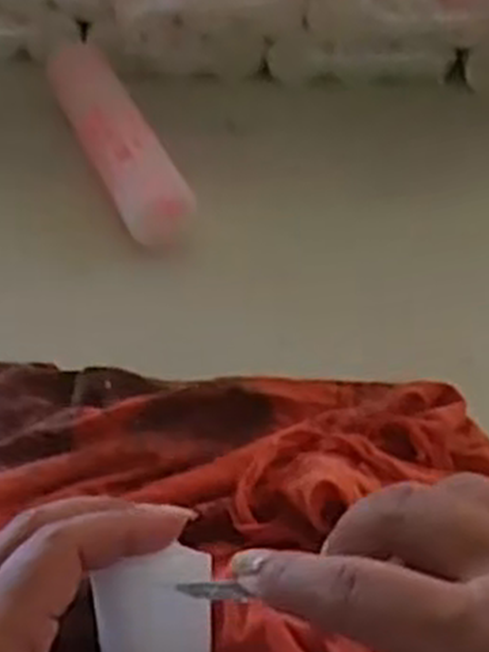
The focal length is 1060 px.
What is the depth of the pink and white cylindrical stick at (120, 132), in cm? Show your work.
Edge pixels: (64, 44), (176, 239)
True size ≈ 11.4 cm
Size in the image = √((176 − 64)² + (239 − 44)²) = 225 px
Distance = focal length × true size / size in the image = 1060 × 11.4 / 225 = 53.7 cm
